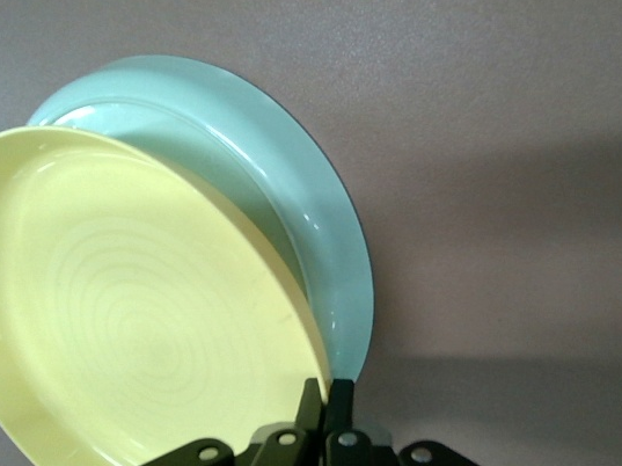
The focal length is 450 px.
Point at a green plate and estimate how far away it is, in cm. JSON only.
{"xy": [288, 184], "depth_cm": 15.6}
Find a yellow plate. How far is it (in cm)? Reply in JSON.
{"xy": [129, 313], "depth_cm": 18.2}
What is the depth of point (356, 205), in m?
0.162
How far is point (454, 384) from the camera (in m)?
0.171
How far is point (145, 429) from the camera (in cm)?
20.3
